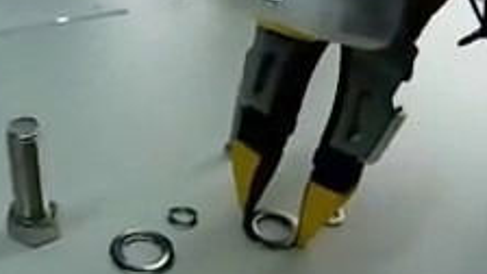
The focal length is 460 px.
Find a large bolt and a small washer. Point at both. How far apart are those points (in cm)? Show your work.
Large bolt: at (33, 227), depth: about 22.5 cm
Small washer: at (127, 238), depth: about 24.8 cm
Gap across the image: about 4.8 cm
Depth gap = 24.8 - 22.5 = 2.3 cm
Straight-line distance = sqrt(gap across the image^2 + depth gap^2) = sqrt(4.8^2 + 2.3^2) = 5.3 cm
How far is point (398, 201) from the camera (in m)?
0.33
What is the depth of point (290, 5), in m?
0.16
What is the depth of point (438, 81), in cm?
62.3
